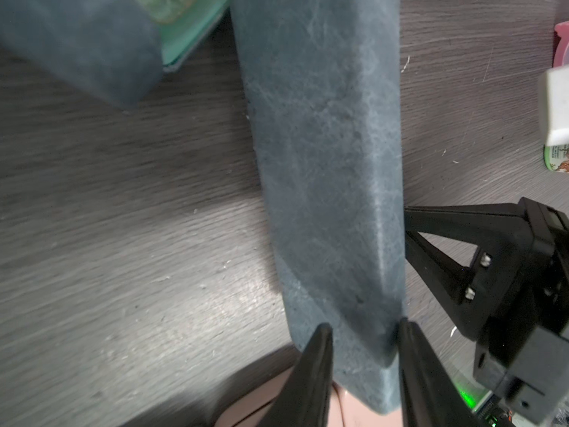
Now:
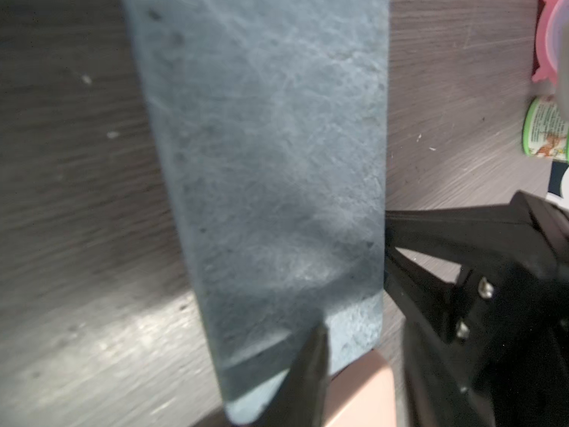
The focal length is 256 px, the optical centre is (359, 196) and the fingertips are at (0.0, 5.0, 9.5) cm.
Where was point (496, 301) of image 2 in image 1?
[492, 268]
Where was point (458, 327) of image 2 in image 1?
[467, 291]
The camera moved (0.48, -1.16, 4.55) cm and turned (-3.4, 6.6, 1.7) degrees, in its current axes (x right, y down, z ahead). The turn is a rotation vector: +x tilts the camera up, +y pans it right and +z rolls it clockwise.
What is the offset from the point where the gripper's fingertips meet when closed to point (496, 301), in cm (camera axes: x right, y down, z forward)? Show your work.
In image 1: (492, 268)
Lens distortion: small
With the camera's turn undone = (492, 268) rotated by (3.4, -6.6, -1.7) degrees = (457, 245)
Parallax in y = 245 − 301 = -56 px
Pixels from centre = 245 − 196 = 49 px
Depth = (focal length × move down − pixels from centre × move ahead) / parallax = (256 × (-1.16) − 49 × 4.55) / (-56) = (-296.96 − 222.95) / (-56) = -519.91 / (-56) = 9.3 cm
Right of the camera ≈ 5.0 cm
Down from the camera ≈ 3.6 cm
Offset = (right, down, depth) − fingertips = (5.0, 3.6, 9.3) − (0.0, 5.0, 9.5) = (5.0, -1.4, -0.2) cm
Between the fingers? maybe
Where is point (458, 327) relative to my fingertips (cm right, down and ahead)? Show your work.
In image 1: (467, 291)
Lens distortion: small
With the camera's turn undone = (467, 291) rotated by (3.4, -6.6, -1.7) degrees = (434, 268)
Parallax in y = 268 − 327 = -59 px
Pixels from centre = 268 − 196 = 72 px
Depth = (focal length × move down − pixels from centre × move ahead) / parallax = (256 × (-1.16) − 72 × 4.55) / (-59) = (-296.96 − 327.6) / (-59) = -624.56 / (-59) = 10.6 cm
Right of the camera ≈ 4.1 cm
Down from the camera ≈ 5.1 cm
Offset = (right, down, depth) − fingertips = (4.1, 5.1, 10.6) − (0.0, 5.0, 9.5) = (4.1, 0.1, 1.1) cm
Between the fingers? maybe
